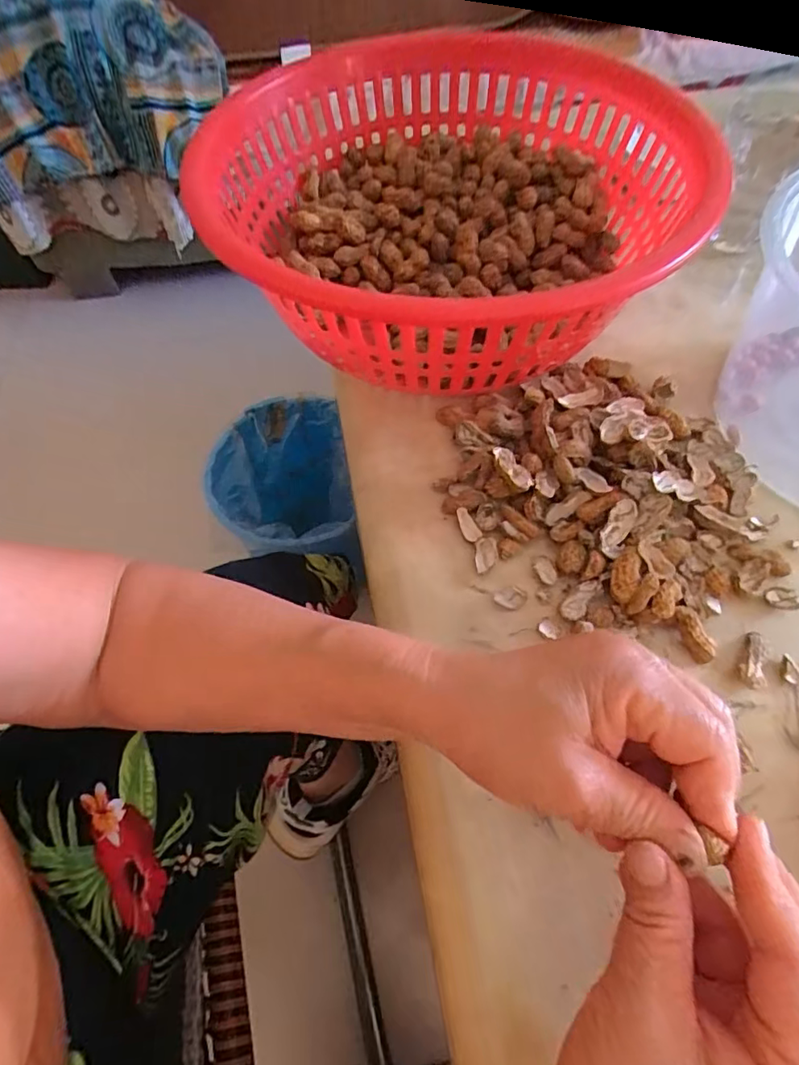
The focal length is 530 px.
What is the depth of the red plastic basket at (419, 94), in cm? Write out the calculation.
Endpoints: (180, 197), (730, 197)
Physical size ≈ 40.7 cm
Apparent size = 730 − 180 = 550 px
Depth = focal length × physical size ÷ apparent size = 530 × 40.7 ÷ 550 = 39.2 cm
